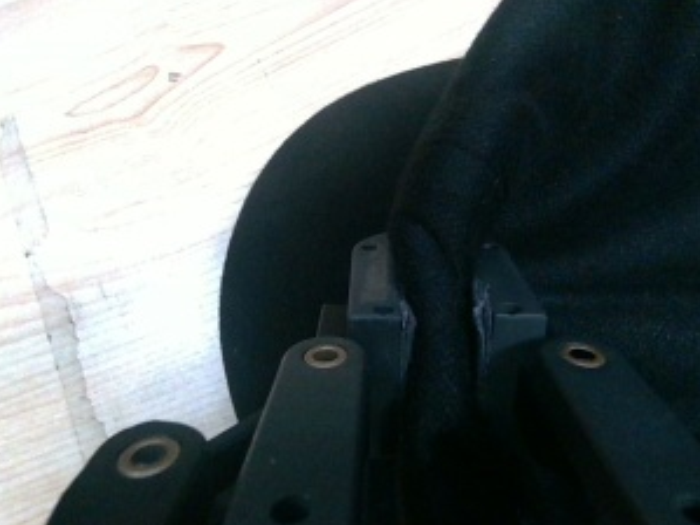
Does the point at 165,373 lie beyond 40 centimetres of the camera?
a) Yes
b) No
b
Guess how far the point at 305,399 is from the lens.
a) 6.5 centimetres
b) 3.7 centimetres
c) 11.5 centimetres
a
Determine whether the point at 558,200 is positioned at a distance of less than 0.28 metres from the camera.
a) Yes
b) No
a
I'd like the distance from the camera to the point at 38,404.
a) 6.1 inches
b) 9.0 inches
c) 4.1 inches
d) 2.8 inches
a
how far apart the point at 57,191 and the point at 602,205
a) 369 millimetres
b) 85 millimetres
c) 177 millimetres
c
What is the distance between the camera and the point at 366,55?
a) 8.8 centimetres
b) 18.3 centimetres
b
